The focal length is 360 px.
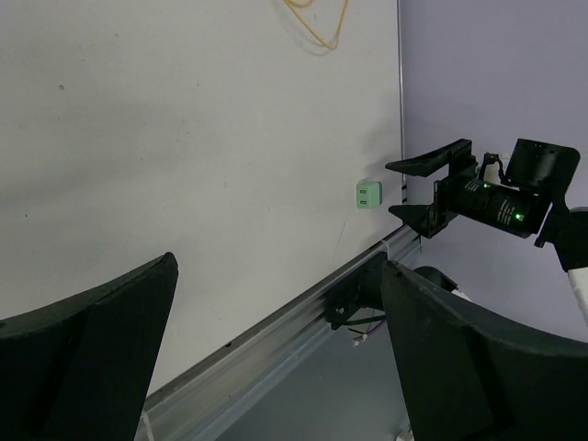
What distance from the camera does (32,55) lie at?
0.812 ft

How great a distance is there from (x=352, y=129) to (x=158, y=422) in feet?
1.563

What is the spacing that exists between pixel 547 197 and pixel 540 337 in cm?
43.9

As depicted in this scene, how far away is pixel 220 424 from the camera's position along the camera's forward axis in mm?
416

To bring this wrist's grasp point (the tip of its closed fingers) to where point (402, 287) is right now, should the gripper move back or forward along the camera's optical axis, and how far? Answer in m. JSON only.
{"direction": "back", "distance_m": 0.031}

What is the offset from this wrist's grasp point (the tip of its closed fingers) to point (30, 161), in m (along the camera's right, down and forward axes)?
(-0.180, -0.061, 0.103)

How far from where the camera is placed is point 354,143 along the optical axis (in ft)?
1.931

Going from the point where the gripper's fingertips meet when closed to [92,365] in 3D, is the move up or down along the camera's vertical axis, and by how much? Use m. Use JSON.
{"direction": "down", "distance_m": 0.017}

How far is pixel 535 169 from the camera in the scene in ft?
1.399

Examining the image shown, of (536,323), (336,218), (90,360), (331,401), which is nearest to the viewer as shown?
(90,360)

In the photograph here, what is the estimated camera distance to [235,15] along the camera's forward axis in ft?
1.243

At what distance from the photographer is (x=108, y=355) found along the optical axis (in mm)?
95

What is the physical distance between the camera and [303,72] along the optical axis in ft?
1.553

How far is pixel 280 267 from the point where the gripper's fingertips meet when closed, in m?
0.330

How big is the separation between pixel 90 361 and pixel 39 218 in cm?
22.3

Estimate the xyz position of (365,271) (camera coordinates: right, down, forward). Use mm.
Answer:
(126, 85, 626)

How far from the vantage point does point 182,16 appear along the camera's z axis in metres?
0.331

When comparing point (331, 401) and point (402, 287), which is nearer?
point (402, 287)

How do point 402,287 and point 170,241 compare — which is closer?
point 402,287

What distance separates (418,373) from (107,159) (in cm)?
28.3

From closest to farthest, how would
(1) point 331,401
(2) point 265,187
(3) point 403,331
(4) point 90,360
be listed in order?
(4) point 90,360 < (3) point 403,331 < (2) point 265,187 < (1) point 331,401

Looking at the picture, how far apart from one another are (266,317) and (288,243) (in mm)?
101

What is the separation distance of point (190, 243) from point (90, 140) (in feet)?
0.432

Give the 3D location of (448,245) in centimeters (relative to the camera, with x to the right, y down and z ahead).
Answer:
(35.5, 5.2, 81.5)

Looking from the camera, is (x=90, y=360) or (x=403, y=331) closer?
(x=90, y=360)

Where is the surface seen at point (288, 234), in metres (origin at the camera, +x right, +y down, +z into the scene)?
(-0.005, 0.016, 0.483)

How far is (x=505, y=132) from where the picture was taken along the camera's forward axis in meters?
0.677
